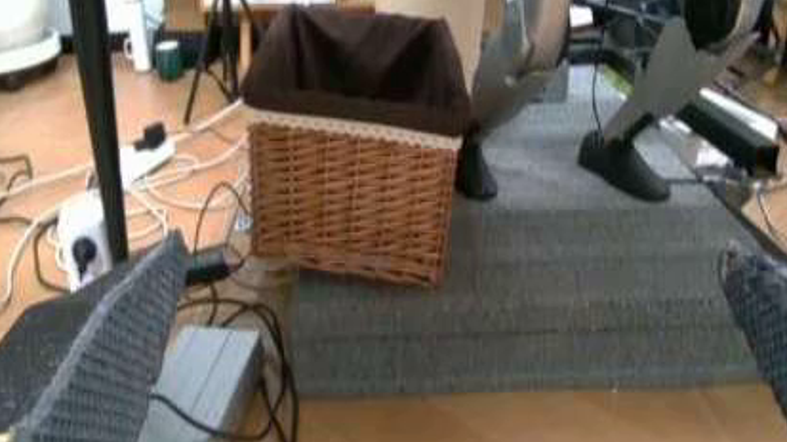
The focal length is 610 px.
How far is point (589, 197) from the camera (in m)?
1.152
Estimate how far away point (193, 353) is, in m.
0.935
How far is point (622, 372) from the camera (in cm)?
93.0
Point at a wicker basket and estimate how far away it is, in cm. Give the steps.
Position in the image: (353, 170)
Edges: (250, 187), (451, 211)
Size in pixels = sqrt((451 - 250)^2 + (211 - 187)^2) = 202 px
True size: about 29.2 cm
Depth = focal length * true size / size in pixels = 610 * 29.2 / 202 = 88.2 cm
